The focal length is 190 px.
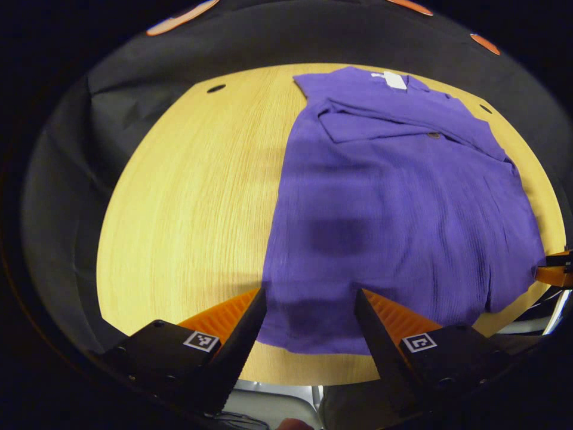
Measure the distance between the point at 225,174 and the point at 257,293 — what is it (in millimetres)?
180

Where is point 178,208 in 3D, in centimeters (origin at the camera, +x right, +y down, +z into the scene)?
(-15.1, -1.0, 23.6)

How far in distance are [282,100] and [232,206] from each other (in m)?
0.269

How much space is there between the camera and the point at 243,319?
100 millimetres

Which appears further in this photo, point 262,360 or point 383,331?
point 262,360

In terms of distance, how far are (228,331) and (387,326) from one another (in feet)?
0.295

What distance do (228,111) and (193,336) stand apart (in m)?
0.413

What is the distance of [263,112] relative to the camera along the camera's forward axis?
303mm

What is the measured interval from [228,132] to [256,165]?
117mm

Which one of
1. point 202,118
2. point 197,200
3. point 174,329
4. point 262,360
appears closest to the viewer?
point 174,329

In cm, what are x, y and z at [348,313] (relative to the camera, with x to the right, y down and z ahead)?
(5.2, 9.7, 14.0)

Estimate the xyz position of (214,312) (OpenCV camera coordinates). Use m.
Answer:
(-0.049, 0.072, 0.104)

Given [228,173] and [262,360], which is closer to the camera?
[262,360]

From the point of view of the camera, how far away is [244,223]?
20.7 centimetres

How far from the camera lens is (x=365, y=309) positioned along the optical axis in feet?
0.360

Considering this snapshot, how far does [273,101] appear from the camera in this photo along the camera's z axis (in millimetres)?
320

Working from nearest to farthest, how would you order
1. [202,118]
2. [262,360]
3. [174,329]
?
[174,329]
[262,360]
[202,118]

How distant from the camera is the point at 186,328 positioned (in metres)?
0.073

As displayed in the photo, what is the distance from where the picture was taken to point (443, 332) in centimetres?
5.3

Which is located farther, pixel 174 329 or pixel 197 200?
pixel 197 200

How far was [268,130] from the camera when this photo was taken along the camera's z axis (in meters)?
0.273

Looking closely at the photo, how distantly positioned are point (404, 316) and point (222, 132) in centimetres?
36.7

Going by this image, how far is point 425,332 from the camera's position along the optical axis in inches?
2.31
